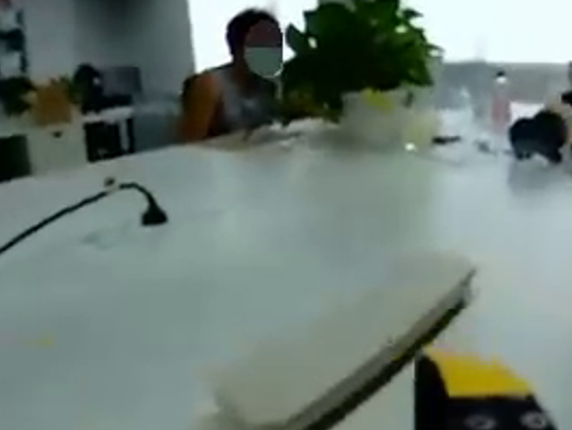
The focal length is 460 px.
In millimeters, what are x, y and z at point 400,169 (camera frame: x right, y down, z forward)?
(216, -80, 827)

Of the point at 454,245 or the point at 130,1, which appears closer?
the point at 454,245

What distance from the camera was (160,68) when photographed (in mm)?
4588

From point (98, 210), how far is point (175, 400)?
49.0 centimetres

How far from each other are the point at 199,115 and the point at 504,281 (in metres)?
1.437

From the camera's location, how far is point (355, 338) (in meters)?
0.282

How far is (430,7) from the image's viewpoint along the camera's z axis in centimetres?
241.4

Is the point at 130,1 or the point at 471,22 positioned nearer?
the point at 471,22

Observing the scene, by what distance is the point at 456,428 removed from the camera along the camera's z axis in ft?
0.263

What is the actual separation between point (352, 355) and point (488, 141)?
892mm

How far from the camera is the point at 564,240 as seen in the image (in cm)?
44.4

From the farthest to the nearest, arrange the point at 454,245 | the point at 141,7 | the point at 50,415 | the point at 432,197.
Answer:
the point at 141,7
the point at 432,197
the point at 454,245
the point at 50,415

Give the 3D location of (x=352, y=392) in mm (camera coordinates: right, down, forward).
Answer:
(44, 105, 256)

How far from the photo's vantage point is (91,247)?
0.516 m

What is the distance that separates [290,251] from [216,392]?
0.255 metres

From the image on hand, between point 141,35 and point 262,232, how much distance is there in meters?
4.906

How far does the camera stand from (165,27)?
4371 mm

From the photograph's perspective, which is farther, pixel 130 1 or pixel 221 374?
pixel 130 1

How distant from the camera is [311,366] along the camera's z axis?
0.257 m

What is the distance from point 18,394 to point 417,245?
1.316 ft

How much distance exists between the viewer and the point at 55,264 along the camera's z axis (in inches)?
18.25

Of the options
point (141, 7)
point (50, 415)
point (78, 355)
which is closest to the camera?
point (50, 415)

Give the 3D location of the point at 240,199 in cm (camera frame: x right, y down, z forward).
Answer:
(-7.1, -2.4, 70.3)
